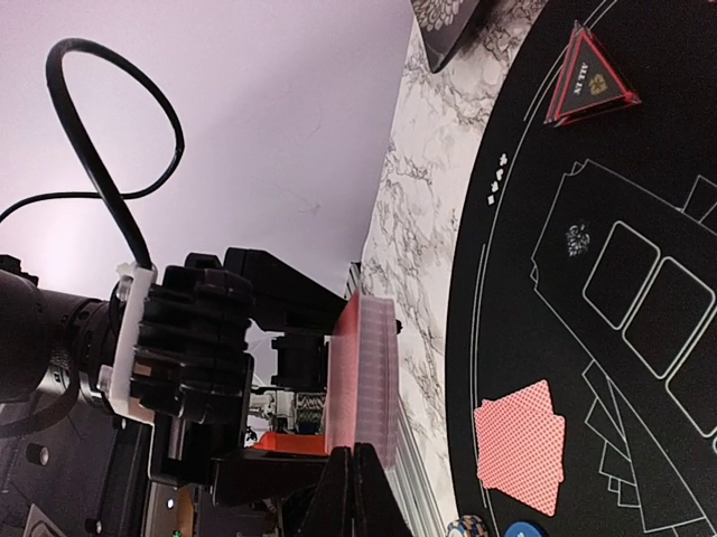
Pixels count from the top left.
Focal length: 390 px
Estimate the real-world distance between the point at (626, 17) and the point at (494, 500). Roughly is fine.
32 centimetres
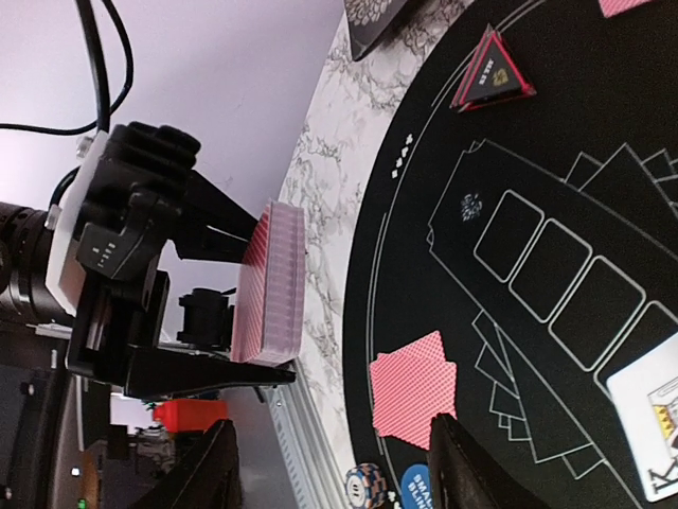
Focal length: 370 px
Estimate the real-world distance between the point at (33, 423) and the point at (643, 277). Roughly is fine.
557 centimetres
